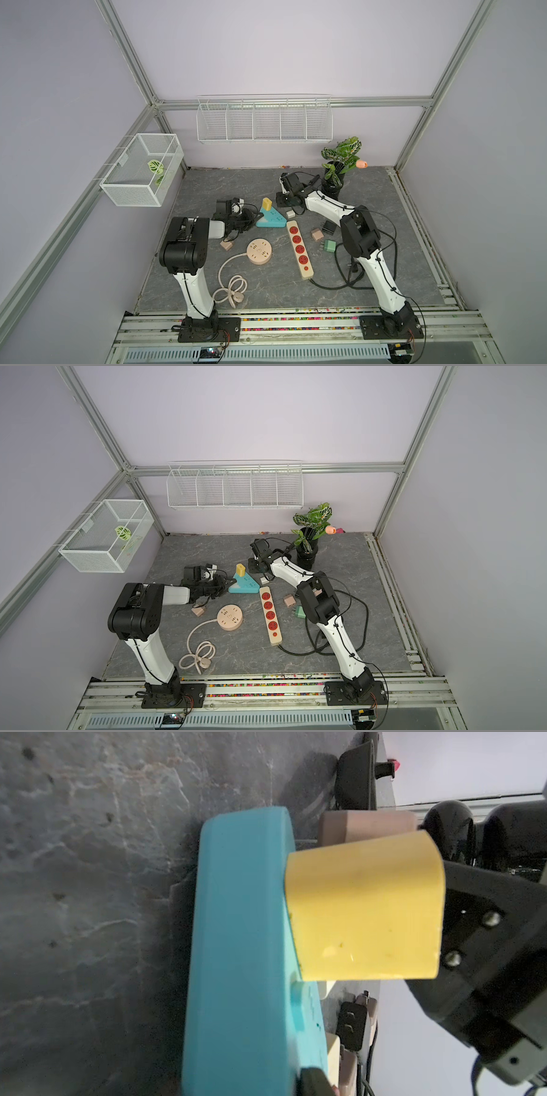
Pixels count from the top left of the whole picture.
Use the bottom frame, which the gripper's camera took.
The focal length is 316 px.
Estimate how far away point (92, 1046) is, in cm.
8.7
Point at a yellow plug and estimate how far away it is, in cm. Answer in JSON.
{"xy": [361, 910], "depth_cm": 8.3}
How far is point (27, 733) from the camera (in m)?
0.069
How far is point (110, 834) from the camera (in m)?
0.088
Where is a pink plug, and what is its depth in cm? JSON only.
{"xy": [367, 828], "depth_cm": 12.7}
